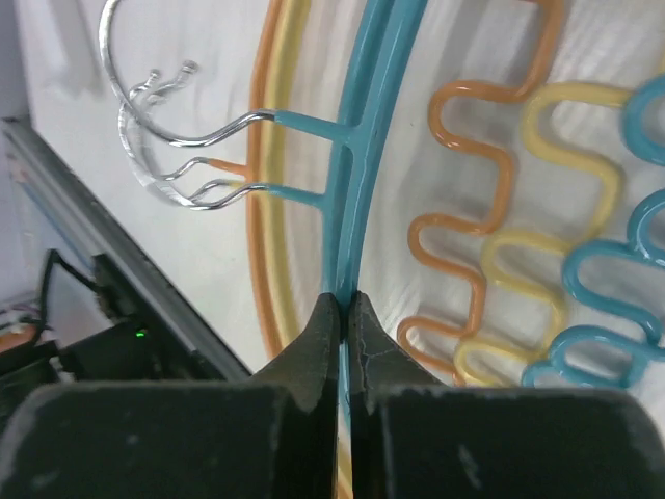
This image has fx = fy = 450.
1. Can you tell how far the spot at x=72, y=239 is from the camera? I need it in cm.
roughly 47.0cm
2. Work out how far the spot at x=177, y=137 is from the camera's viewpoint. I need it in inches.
roughly 10.9in
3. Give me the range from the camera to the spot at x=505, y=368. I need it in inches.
roughly 6.8in
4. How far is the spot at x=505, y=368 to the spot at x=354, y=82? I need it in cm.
roughly 12.1cm
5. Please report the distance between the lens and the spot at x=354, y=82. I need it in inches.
roughly 4.8in
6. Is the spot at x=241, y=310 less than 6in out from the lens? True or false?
false
